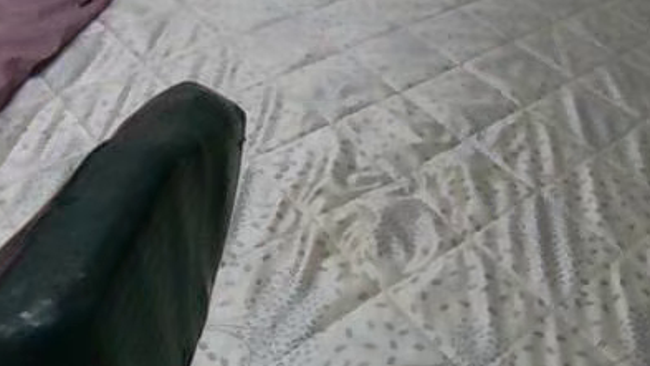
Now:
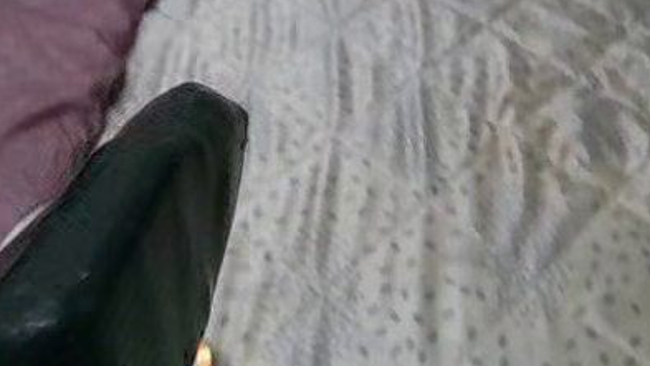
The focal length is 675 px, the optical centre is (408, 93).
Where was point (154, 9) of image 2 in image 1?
[40, 75]
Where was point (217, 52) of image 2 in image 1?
[80, 118]
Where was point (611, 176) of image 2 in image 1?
[390, 270]
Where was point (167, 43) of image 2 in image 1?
[38, 106]
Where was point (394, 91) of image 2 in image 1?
hidden
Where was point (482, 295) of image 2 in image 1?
[225, 363]
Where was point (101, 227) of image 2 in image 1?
on the gripper
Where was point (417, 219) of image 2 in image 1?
hidden
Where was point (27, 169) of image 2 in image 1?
out of view
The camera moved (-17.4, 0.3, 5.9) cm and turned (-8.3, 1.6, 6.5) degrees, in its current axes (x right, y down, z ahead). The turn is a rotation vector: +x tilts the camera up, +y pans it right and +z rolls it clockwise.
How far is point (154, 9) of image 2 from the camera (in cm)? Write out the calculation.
In image 1: (40, 75)
Lens distortion: small
Without the rotation = (40, 75) rotated by (8.3, -1.6, -6.5) degrees = (6, 20)
Shift in x = 6 - 154 = -148 px
Pixels from centre = 6 - 408 = -402 px
Depth = (focal length · move right - pixels from centre · move ahead) / shift = (675 · (-17.4) - (-402) · 5.9) / (-148) = (-11745 - (-2371.8)) / (-148) = -9373.2 / (-148) = 63.3 cm
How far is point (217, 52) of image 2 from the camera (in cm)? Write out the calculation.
In image 1: (80, 118)
Lens distortion: small
Without the rotation = (80, 118) rotated by (8.3, -1.6, -6.5) degrees = (55, 59)
Shift in x = 55 - 217 = -162 px
Pixels from centre = 55 - 408 = -353 px
Depth = (focal length · move right - pixels from centre · move ahead) / shift = (675 · (-17.4) - (-353) · 5.9) / (-162) = (-11745 - (-2082.7)) / (-162) = -9662.3 / (-162) = 59.6 cm
